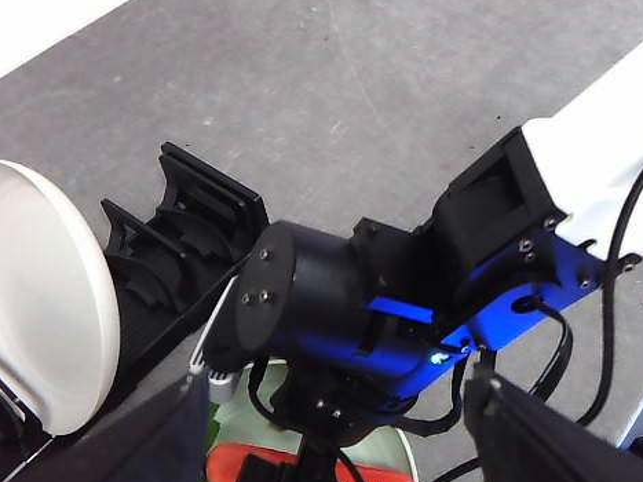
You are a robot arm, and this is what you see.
<question>Could you check if the rack at (186, 225) is closer to the camera than 1.1 m? Reply YES or NO.</question>
<answer>YES.</answer>
<question>What's the distance to the cream-white plate at (26, 294) from the camera position?</question>
<answer>The depth is 0.489 m.</answer>
<question>please estimate depth for the spot at (602, 39)</question>
<answer>Close to 0.704 m.</answer>
<question>Is the spot at (192, 455) or is the spot at (333, 245) the farther one from the camera?</question>
<answer>That's the spot at (333, 245).</answer>
